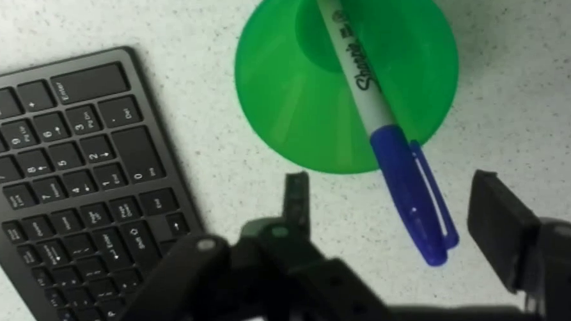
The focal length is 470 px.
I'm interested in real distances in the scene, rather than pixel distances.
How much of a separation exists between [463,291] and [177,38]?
0.779 feet

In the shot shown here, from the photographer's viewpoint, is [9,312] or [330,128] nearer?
[330,128]

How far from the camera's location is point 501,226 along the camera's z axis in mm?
141

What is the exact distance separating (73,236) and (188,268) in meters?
0.23

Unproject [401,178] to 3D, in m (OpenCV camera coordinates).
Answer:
(0.040, 0.006, 0.159)

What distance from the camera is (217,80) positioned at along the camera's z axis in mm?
255

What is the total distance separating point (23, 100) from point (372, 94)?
0.638 feet

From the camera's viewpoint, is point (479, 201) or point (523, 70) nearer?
point (479, 201)

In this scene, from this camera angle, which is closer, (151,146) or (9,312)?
(151,146)

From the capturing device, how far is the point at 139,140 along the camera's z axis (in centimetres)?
27.1

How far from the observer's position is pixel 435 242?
0.493ft

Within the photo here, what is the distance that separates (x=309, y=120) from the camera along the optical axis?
211 mm

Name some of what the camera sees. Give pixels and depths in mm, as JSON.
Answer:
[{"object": "marker", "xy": [362, 89], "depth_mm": 182}]

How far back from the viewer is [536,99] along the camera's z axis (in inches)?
9.29

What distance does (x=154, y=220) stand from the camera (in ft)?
0.98

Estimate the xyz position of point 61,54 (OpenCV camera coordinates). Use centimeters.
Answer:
(-12.1, -5.8, 25.7)

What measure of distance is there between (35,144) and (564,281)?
0.889 ft

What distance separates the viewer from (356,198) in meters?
0.28
